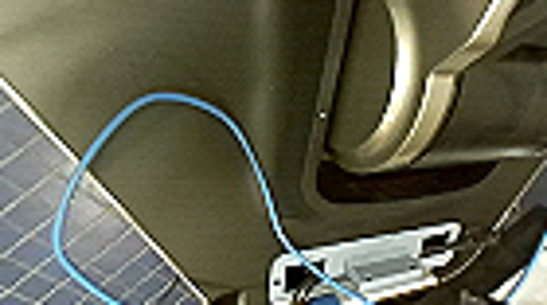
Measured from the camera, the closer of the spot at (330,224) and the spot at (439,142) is the spot at (439,142).
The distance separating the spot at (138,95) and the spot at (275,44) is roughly nine centimetres.
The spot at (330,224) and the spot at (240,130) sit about twelve centimetres from each other.
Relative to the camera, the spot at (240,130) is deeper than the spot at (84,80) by four centimetres.
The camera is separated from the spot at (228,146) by twenty-four centimetres.
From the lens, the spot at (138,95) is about twenty-one centimetres away.
